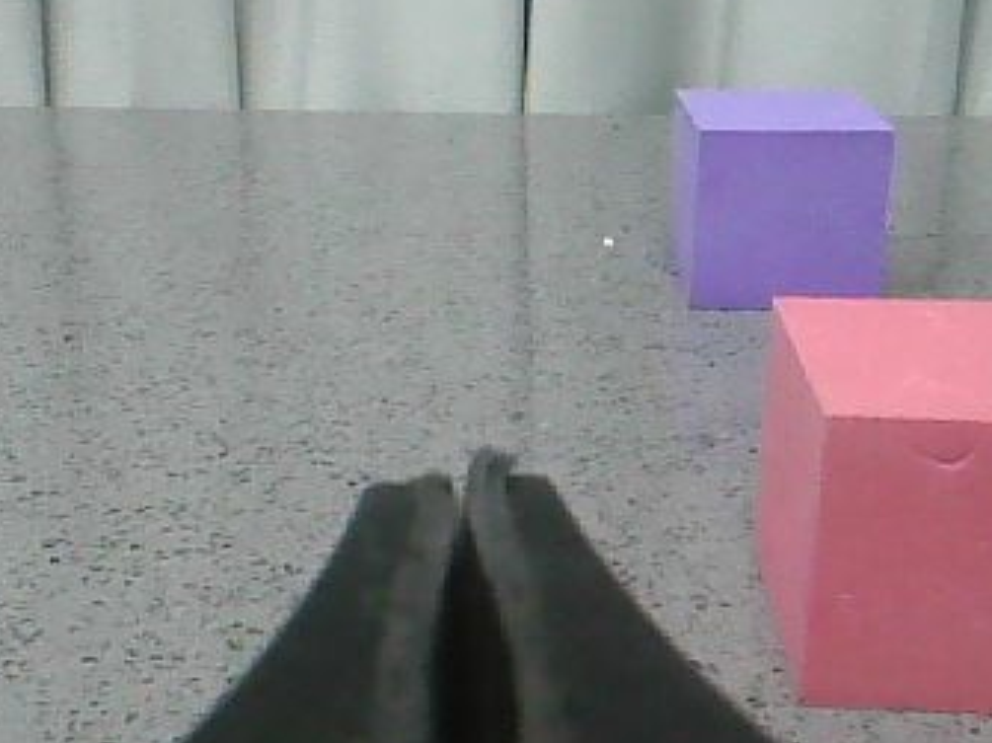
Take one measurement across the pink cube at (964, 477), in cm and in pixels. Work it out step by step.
Actual size ≈ 8.0 cm
Edges: (955, 707), (972, 302)
Size in pixels = √((972 - 955)² + (707 - 302)²) = 405 px
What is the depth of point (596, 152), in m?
0.657
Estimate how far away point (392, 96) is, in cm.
73.8
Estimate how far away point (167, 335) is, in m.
0.450
